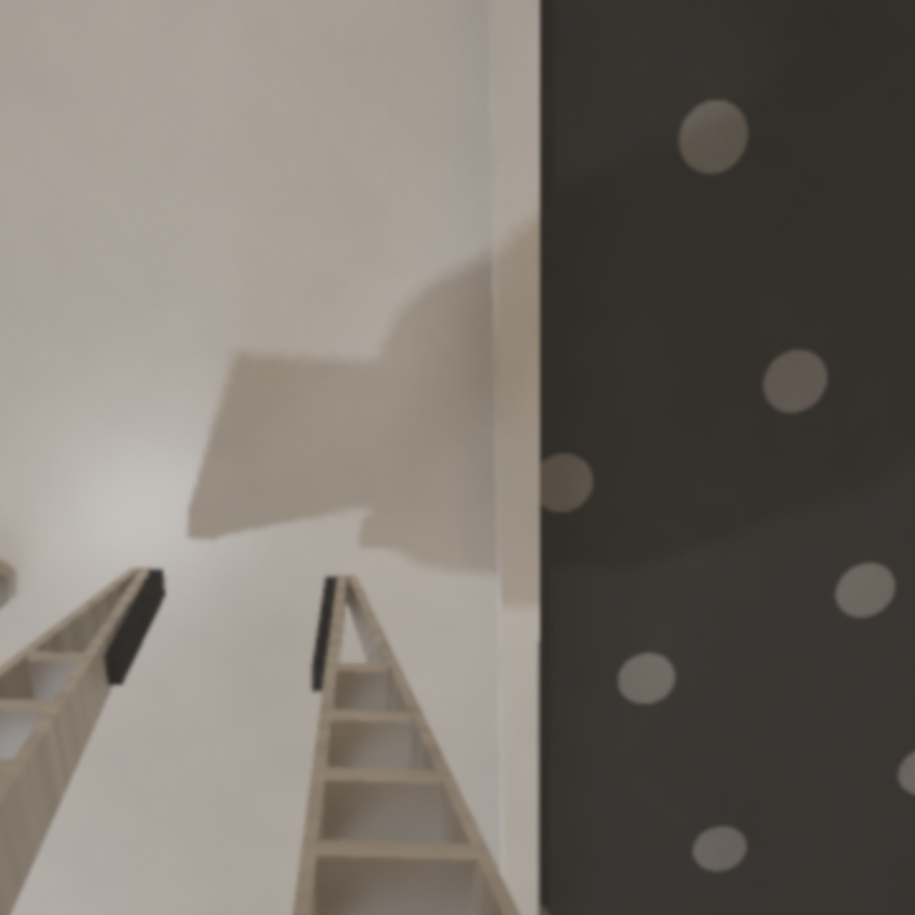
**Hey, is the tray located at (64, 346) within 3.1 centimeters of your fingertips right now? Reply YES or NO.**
NO

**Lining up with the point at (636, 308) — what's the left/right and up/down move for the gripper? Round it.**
7 centimeters to the right; 4 centimeters up

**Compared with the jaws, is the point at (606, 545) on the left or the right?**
right

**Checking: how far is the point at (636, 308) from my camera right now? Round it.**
around 13 centimeters

